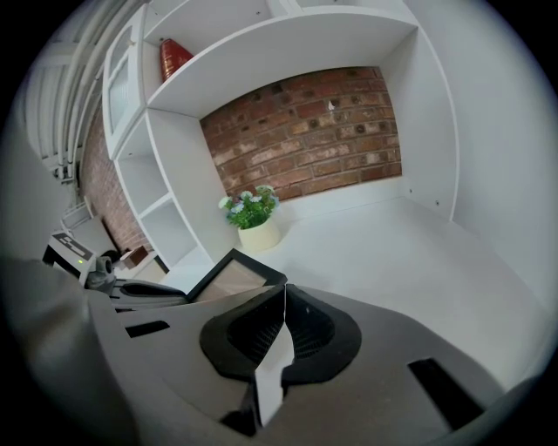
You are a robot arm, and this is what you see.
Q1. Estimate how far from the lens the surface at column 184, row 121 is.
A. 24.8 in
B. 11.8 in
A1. B

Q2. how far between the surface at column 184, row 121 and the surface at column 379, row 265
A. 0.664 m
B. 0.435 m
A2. A

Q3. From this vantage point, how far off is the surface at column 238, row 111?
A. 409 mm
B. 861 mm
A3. A

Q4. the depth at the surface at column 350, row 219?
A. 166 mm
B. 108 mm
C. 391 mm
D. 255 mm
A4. C

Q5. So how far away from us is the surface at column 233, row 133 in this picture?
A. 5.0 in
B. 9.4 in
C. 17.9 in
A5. C

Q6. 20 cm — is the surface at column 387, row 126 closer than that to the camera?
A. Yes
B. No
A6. B

